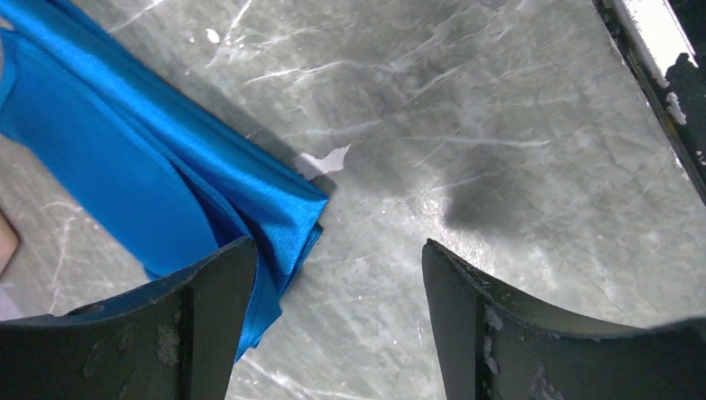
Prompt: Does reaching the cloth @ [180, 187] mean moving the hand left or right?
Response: Left.

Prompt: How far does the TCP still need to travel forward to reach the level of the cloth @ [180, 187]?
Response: 6.5 centimetres.

